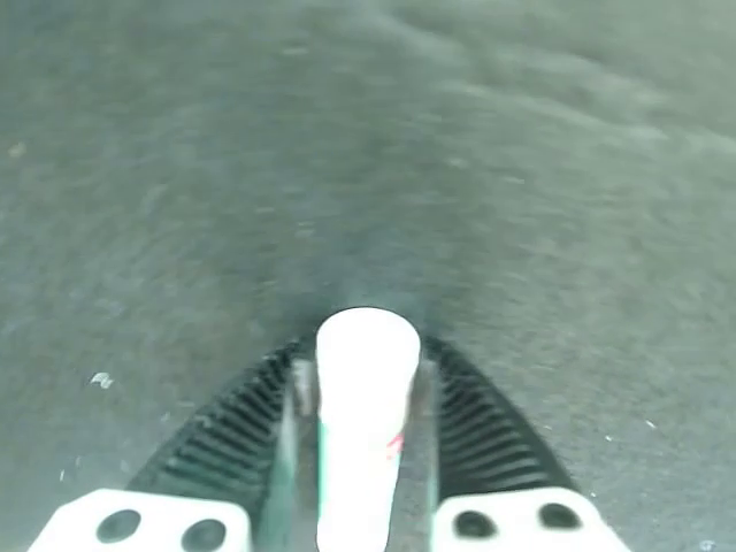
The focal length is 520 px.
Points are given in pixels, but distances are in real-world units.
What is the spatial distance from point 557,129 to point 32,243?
117 millimetres

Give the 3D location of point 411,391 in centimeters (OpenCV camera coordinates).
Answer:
(1.1, 2.8, 11.8)

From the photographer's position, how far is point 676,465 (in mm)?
142

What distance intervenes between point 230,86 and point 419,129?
36 millimetres

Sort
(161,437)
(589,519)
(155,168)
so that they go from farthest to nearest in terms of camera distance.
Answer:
(161,437), (155,168), (589,519)

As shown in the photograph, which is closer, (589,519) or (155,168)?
(589,519)

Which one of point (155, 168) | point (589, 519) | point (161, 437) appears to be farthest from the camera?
point (161, 437)

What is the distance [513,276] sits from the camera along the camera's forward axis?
114 millimetres

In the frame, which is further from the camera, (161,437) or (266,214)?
(161,437)

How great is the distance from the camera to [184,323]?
132 mm

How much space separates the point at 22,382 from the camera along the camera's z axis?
0.15 metres

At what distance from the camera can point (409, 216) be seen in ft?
0.35

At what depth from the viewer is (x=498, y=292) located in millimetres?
117

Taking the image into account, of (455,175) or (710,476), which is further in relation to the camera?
(710,476)

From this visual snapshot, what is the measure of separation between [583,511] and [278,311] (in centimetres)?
7.6

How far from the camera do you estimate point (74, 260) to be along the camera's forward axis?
12.5 cm

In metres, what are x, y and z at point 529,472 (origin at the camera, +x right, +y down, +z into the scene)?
(0.028, 0.034, 0.088)

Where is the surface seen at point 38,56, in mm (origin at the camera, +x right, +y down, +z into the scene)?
(-60, -39, 97)

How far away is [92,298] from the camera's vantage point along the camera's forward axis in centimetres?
13.1

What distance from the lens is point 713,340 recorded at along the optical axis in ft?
0.39

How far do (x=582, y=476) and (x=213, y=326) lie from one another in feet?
0.37

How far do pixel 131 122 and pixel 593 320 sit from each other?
106 mm
